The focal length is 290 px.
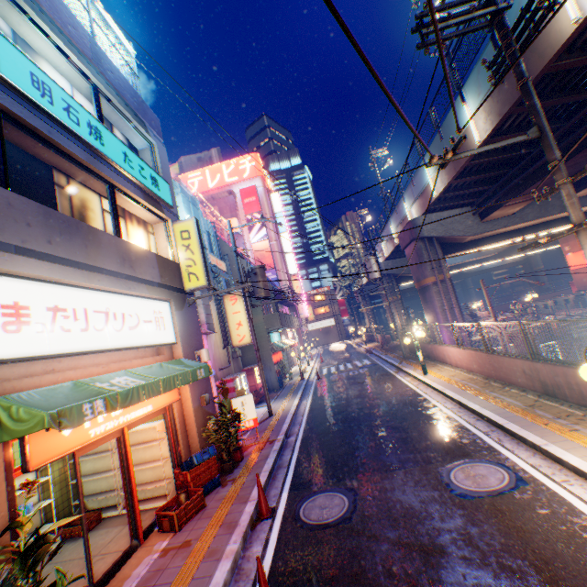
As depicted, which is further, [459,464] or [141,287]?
[141,287]

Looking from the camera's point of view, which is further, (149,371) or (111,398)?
(149,371)

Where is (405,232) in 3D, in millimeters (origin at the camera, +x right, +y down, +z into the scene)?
(8207, -4455, 21438)

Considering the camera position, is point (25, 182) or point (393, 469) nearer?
point (25, 182)

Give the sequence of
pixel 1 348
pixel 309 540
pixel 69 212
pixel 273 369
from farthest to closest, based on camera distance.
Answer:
1. pixel 273 369
2. pixel 69 212
3. pixel 309 540
4. pixel 1 348

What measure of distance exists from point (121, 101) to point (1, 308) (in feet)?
25.6

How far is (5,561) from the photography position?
3562mm

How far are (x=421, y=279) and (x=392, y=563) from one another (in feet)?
62.0

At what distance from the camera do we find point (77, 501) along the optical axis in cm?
788

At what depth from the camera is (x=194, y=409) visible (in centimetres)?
873

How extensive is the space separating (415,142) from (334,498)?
61.4 feet

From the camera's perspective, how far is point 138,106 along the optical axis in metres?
10.0

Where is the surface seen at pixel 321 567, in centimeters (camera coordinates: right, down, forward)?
(44, 434, 465)

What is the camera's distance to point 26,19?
20.9ft

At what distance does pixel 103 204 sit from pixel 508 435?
39.5 feet

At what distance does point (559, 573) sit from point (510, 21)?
45.4 feet

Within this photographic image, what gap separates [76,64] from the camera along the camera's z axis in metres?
7.48

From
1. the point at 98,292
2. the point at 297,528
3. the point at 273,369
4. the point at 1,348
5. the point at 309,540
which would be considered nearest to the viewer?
the point at 1,348

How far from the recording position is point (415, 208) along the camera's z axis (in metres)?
20.8

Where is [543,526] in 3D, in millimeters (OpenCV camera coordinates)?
(3752, 3504, 4406)

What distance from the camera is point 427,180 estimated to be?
1773 cm

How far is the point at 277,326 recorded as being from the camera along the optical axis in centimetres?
2173

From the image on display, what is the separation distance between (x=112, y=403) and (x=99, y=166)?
18.8ft
